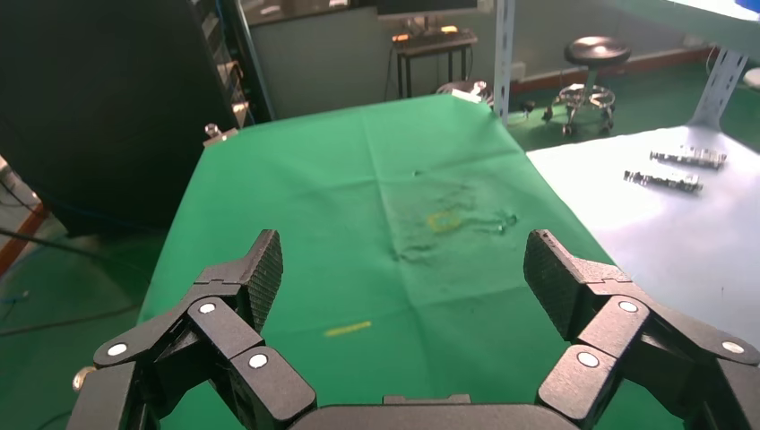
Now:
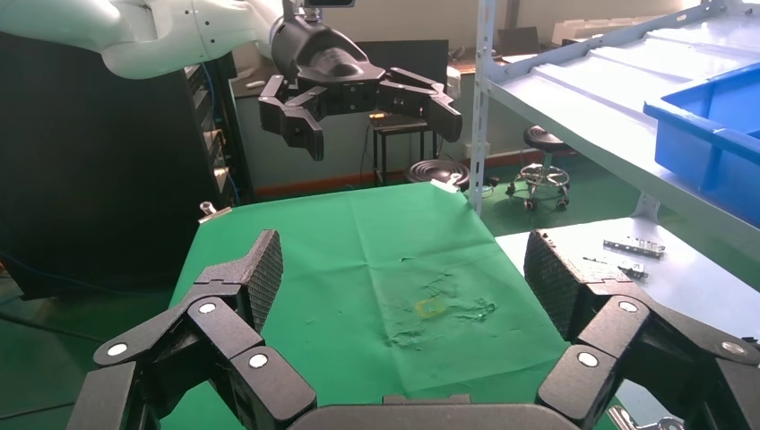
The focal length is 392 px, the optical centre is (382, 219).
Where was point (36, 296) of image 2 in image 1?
[79, 234]
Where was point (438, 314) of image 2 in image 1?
[453, 228]
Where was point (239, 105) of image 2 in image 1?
[254, 33]
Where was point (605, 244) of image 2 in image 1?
[652, 155]
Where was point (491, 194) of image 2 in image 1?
[525, 121]
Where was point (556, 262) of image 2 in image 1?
on the gripper
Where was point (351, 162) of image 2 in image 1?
[375, 91]
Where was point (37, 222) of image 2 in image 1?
[67, 162]
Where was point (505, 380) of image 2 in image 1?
[525, 294]
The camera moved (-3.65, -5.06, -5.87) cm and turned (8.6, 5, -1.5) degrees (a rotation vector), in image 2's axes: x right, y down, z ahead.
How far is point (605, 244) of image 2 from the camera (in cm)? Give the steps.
In image 1: (652, 155)
Lens distortion: small
Without the rotation = (652, 155) rotated by (-8.6, -5, 1.5) degrees = (602, 222)
Shift in y = 222 − 244 = -22 px
Pixels from centre = 222 − 219 = 3 px
Depth = (focal length × move down − pixels from centre × move ahead) ÷ shift = (392 × (-5.06) − 3 × (-5.87)) ÷ (-22) = (-1983.52 − (-17.61)) ÷ (-22) = -1965.91 ÷ (-22) = 89.4 cm
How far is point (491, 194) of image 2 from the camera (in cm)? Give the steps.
In image 1: (525, 121)
Lens distortion: small
Without the rotation = (525, 121) rotated by (-8.6, -5, 1.5) degrees = (486, 187)
Shift in y = 187 − 194 = -7 px, too small to triangulate
Depth by eye ≈ 244.3 cm
